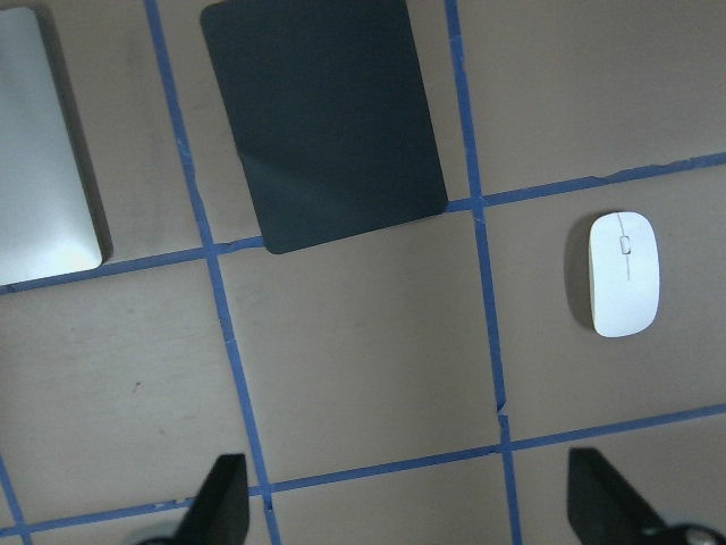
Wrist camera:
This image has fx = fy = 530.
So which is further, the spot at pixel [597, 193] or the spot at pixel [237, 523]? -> The spot at pixel [597, 193]
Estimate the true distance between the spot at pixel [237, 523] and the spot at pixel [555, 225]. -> 40.4 cm
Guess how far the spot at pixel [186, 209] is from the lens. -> 45.6 cm
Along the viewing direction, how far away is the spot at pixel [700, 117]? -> 45.2 cm
